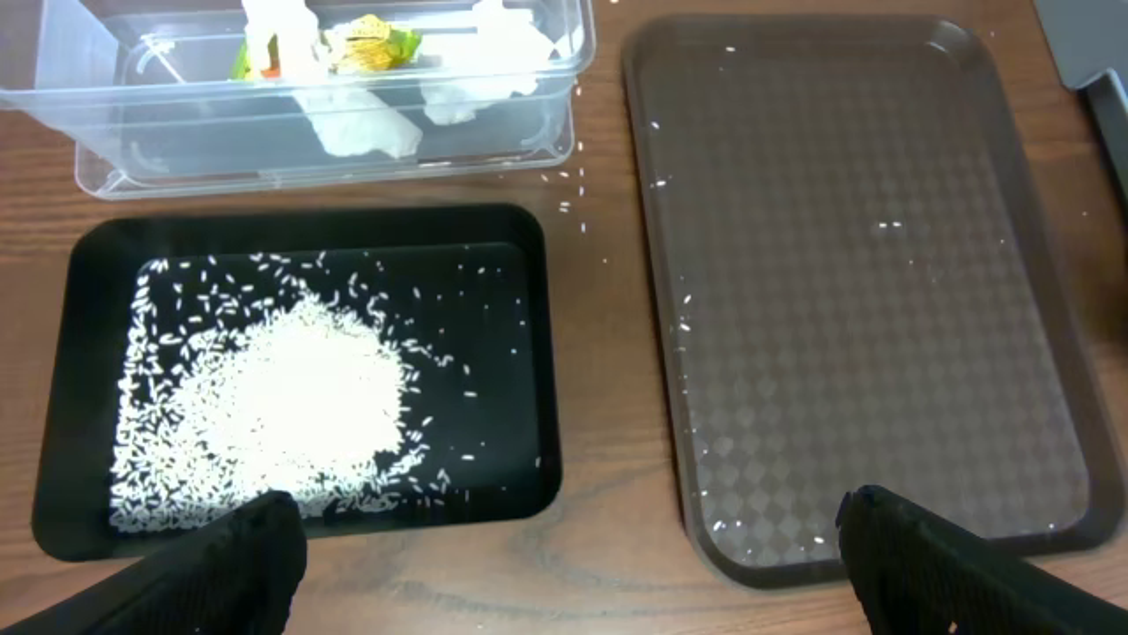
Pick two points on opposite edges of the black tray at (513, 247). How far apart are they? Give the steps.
Actual span ≈ 27.6 cm
Opposite edges: (51, 393), (552, 358)
Span in pixels = √((552 - 51)² + (393 - 358)²) = 502 px
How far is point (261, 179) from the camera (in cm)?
38.1
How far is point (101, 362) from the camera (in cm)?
33.4
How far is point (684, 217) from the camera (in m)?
0.405
